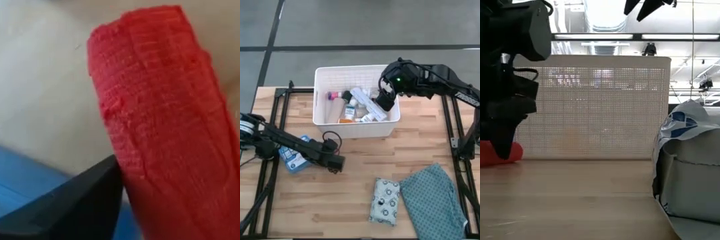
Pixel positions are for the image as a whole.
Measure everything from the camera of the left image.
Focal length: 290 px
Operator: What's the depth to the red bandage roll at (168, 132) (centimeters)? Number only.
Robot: 8.7
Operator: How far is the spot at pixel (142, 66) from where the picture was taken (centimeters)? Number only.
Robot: 8.8
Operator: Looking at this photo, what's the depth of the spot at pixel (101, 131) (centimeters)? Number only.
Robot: 13.6
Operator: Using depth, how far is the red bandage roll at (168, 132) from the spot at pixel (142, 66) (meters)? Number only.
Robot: 0.021
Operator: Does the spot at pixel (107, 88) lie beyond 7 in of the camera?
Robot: No.
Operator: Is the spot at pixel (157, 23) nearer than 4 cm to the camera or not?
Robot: No.
